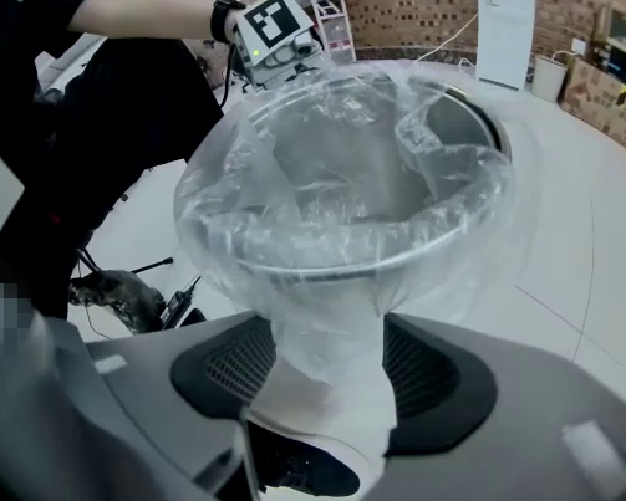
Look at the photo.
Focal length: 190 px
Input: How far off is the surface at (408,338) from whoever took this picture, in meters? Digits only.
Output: 0.084
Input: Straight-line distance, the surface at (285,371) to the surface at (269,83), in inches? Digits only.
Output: 18.8
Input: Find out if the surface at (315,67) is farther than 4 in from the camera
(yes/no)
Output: yes
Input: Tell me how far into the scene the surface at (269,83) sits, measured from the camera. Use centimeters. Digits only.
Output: 19.6
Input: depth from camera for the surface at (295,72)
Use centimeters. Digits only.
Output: 19.4
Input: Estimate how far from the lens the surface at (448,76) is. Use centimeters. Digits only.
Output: 67.3
